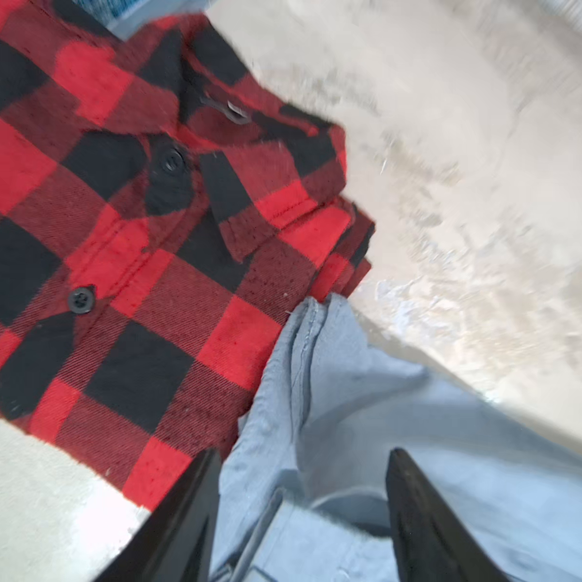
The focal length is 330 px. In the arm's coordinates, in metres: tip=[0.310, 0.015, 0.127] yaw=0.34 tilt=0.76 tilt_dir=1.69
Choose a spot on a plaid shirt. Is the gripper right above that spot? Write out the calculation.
Plaid shirt: at (69, 160)
Spot straight below the gripper: (269, 430)
Gap right in the image ≈ -0.113 m
Gap up in the image ≈ 0.134 m
Image right, in the arm's axes = (cos(yaw), sin(yaw)) = (cos(0.34), sin(0.34)) = (0.943, 0.333)
Image up, in the arm's axes = (-sin(yaw), cos(yaw)) = (-0.333, 0.943)
Move = gap right × image right + gap up × image up = -0.113 × (0.943, 0.333) + 0.134 × (-0.333, 0.943) = (-0.151, 0.089) m
Target = tip + move = (0.310, 0.015) + (-0.151, 0.089) = (0.159, 0.104) m
Length of the move = √((-0.151)² + 0.089²) = 0.175 m
Lined up (within 0.02 m)? 0.175 ≥ 0.02, so no
